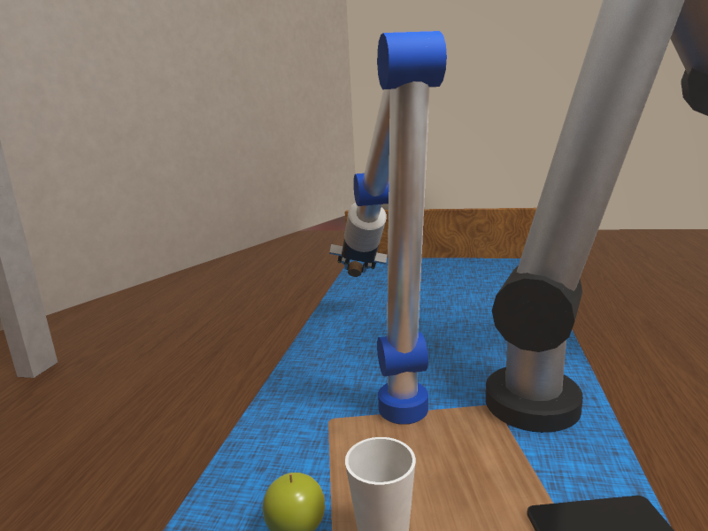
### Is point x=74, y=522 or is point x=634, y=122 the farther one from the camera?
Point x=74, y=522

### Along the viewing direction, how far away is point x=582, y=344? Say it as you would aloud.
Two hundred fifty-seven centimetres

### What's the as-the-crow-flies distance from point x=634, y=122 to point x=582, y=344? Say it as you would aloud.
Two hundred twenty-four centimetres

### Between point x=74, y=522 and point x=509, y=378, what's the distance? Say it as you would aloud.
One hundred fifty-seven centimetres

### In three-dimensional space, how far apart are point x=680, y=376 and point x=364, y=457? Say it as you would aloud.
Two hundred twenty-six centimetres

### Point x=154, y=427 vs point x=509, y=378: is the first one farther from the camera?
Yes

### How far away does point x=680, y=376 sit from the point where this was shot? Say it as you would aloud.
Two hundred twenty-three centimetres

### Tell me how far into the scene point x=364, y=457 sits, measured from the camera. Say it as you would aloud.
Fifty-three centimetres

